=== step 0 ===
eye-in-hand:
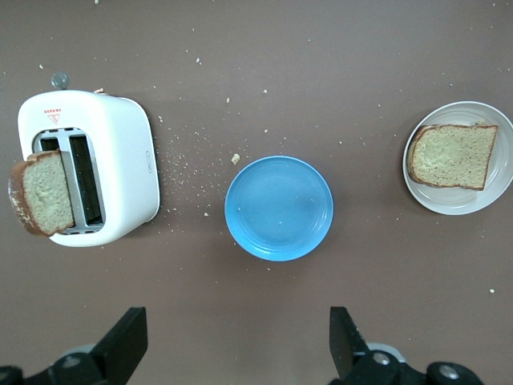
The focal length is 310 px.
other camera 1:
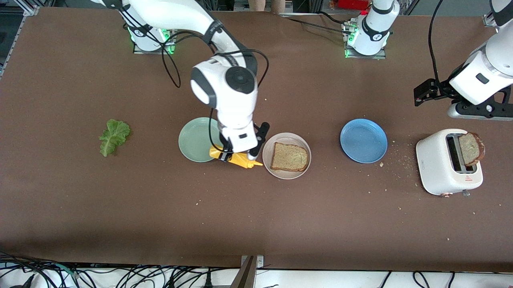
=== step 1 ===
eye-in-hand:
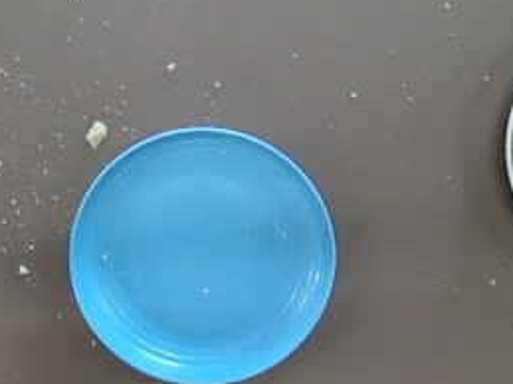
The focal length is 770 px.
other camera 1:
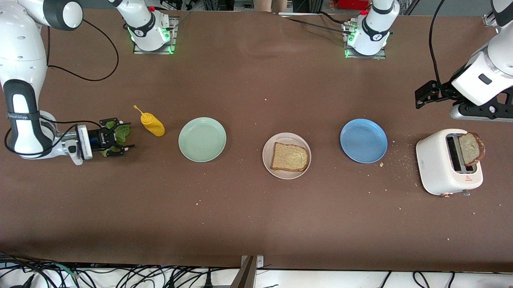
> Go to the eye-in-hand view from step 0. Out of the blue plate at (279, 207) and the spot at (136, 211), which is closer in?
the spot at (136, 211)
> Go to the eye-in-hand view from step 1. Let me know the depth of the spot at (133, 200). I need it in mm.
575mm
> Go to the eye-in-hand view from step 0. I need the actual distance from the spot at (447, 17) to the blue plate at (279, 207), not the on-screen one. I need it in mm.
429mm
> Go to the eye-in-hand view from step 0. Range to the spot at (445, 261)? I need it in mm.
597mm
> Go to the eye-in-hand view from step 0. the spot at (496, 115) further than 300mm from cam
yep
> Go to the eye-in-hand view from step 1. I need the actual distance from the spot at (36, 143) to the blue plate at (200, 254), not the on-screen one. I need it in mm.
152mm
